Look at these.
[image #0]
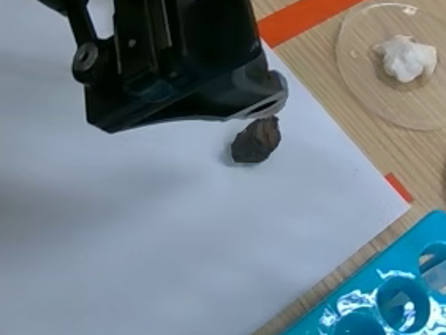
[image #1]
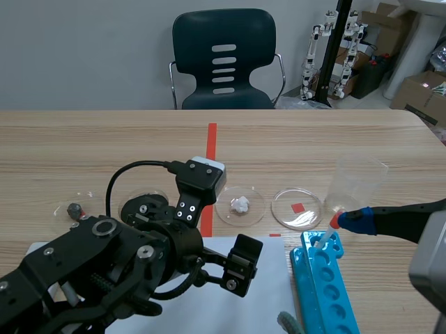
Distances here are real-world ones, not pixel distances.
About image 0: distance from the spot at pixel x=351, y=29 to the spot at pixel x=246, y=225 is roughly 14.4 cm
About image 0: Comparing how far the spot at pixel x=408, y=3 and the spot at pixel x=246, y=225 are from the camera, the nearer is the spot at pixel x=246, y=225.
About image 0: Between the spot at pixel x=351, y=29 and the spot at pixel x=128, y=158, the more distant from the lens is the spot at pixel x=351, y=29.
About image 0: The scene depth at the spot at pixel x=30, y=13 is 34.0 cm.
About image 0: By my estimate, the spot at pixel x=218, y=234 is 30.0 cm from the camera.
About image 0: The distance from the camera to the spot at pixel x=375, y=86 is 35.0 cm.
